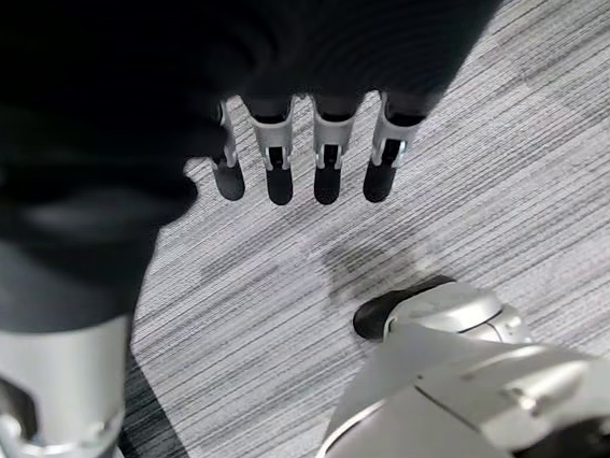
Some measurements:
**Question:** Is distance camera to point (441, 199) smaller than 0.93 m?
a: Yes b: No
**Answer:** a

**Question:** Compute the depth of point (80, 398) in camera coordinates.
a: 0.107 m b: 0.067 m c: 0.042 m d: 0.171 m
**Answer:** b

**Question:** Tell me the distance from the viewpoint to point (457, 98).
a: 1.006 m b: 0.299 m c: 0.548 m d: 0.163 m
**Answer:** c

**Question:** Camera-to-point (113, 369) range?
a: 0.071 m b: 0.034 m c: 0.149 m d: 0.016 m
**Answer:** a

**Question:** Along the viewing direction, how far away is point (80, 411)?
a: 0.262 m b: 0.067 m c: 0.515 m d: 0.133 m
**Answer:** b

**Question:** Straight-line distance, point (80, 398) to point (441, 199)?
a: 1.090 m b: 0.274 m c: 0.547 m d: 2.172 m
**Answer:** c

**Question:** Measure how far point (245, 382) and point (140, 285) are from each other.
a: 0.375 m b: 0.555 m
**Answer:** b

